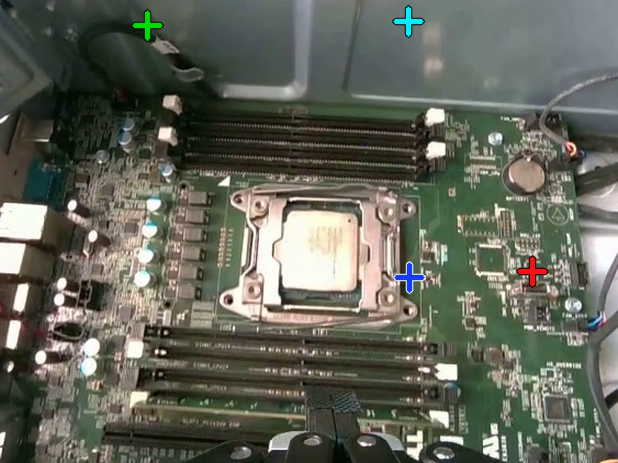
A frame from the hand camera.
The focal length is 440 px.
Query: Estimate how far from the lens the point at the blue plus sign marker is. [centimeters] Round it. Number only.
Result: 23
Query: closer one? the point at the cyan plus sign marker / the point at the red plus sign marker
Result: point at the cyan plus sign marker
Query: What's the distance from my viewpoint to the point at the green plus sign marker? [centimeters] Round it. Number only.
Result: 21
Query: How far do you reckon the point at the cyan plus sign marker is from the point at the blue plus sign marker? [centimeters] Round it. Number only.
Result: 13
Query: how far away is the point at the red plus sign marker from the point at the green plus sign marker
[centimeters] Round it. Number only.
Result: 24
